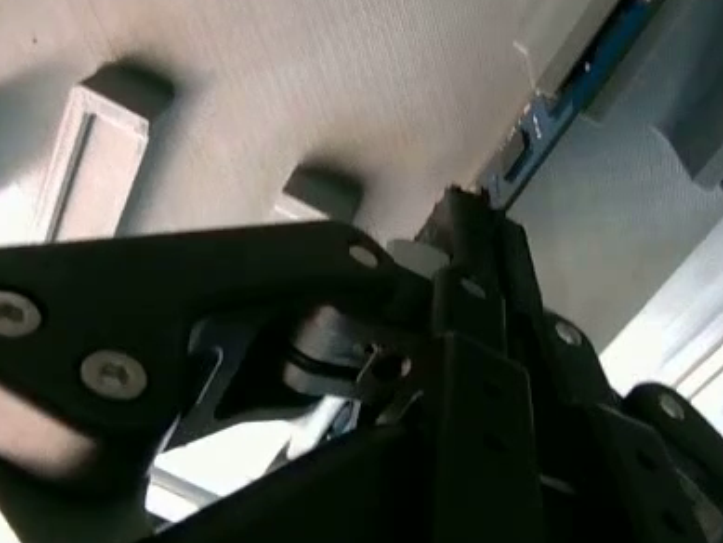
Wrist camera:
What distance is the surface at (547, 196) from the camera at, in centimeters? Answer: The depth is 16.7 centimeters.
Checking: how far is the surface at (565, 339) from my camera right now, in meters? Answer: Approximately 0.125 meters.
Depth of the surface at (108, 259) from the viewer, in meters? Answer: Around 0.094 meters.
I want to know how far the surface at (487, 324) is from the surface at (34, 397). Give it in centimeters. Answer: 6.5 centimeters
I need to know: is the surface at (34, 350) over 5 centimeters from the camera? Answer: Yes
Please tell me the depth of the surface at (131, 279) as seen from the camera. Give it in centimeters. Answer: About 9.3 centimeters from the camera.
